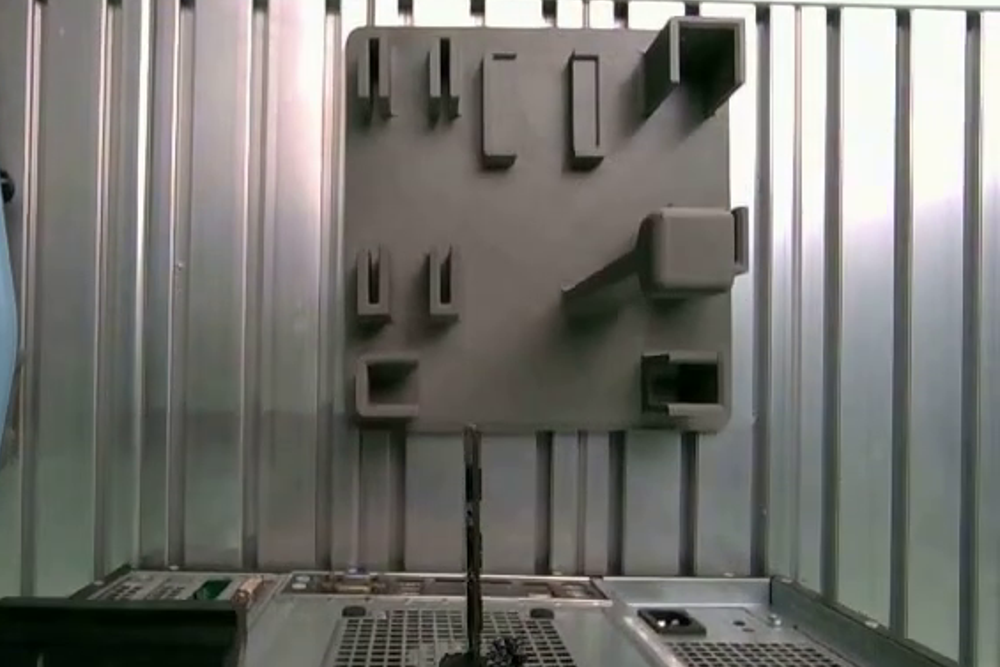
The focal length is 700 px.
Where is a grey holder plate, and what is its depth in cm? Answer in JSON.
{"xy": [510, 163], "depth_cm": 36.9}
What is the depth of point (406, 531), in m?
0.379
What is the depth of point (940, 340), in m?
0.386
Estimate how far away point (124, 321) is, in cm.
37.6
